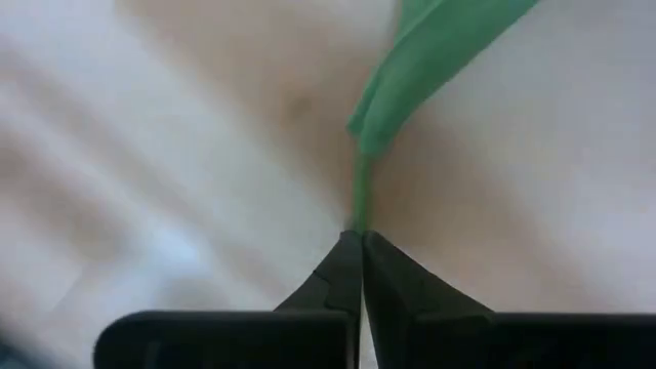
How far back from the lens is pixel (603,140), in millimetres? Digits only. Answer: 86
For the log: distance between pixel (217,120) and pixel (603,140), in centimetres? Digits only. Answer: 10.4
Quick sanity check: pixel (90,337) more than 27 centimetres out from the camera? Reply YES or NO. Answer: NO
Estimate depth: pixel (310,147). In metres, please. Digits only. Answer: 0.093
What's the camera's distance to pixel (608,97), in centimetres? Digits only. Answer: 8.3
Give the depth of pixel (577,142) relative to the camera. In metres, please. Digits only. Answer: 0.087
